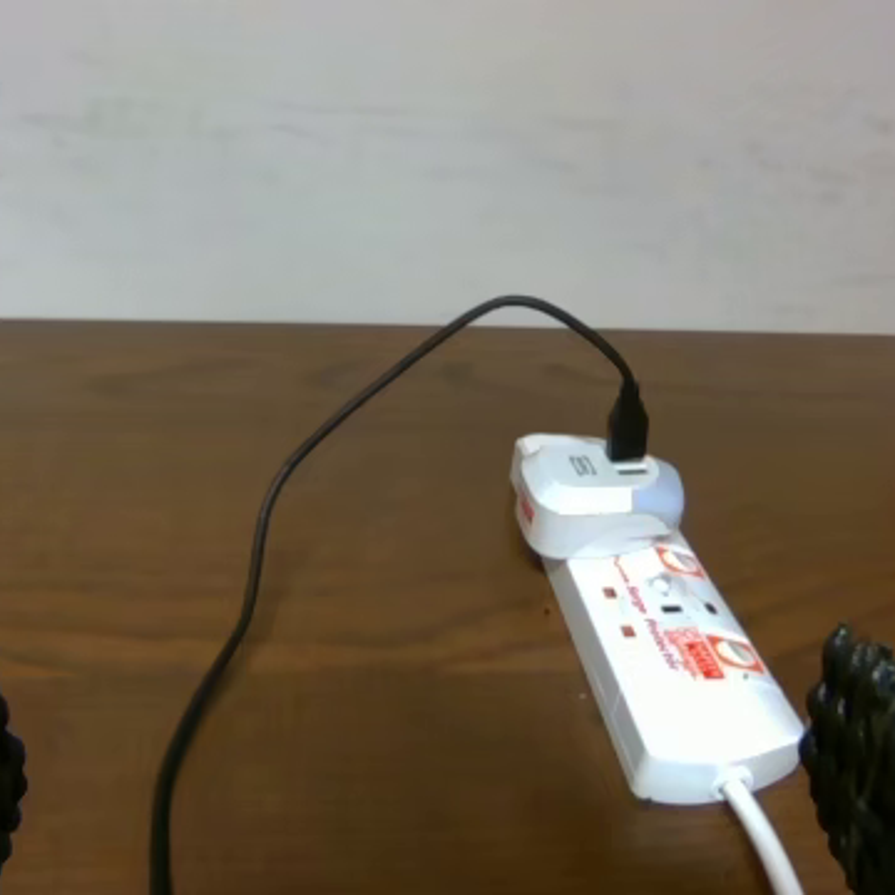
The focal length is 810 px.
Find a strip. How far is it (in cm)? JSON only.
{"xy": [662, 650], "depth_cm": 29.8}
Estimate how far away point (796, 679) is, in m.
0.326
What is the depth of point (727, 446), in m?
0.484
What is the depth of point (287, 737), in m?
0.290
